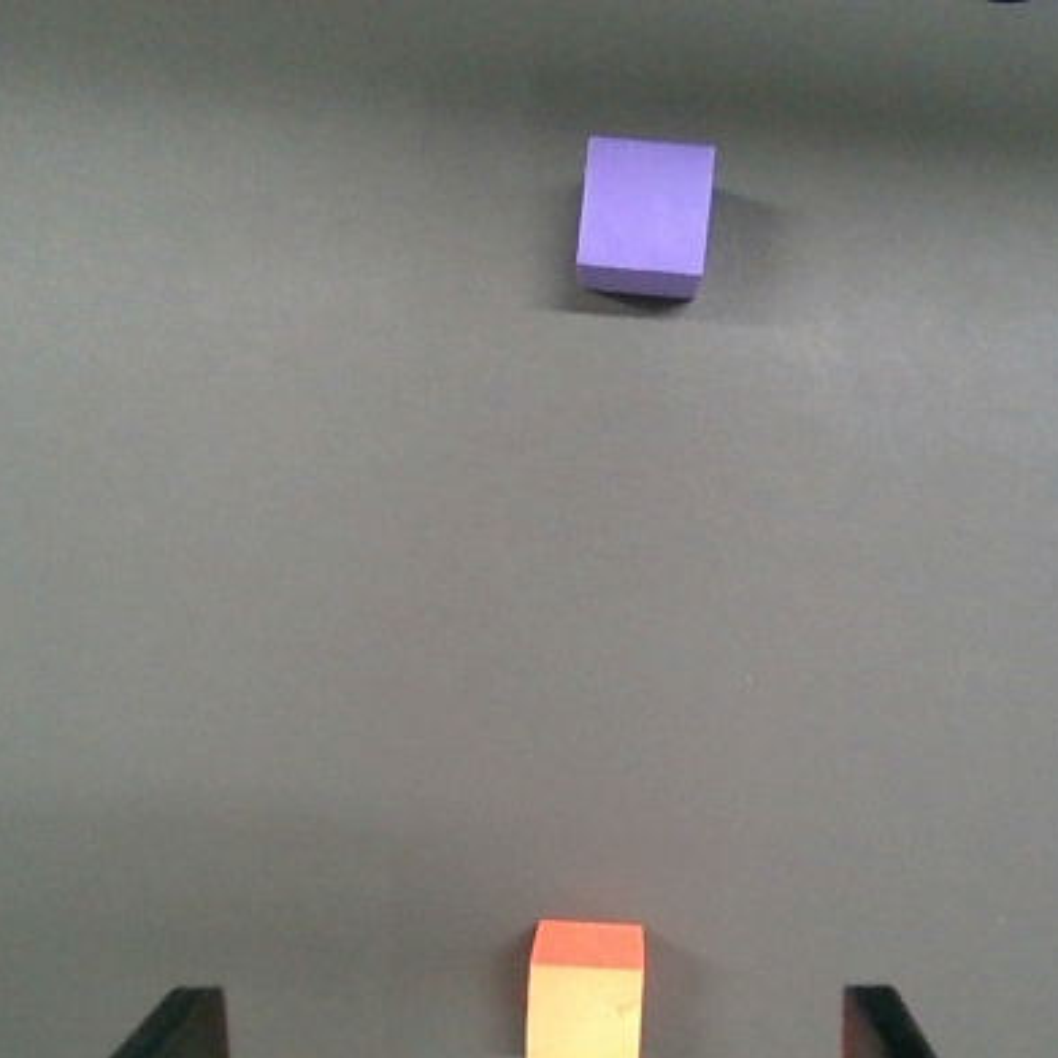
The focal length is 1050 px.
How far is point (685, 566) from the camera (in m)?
0.576
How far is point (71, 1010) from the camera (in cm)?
62.8
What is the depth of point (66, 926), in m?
0.621
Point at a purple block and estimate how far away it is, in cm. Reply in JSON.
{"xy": [645, 188], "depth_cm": 49.5}
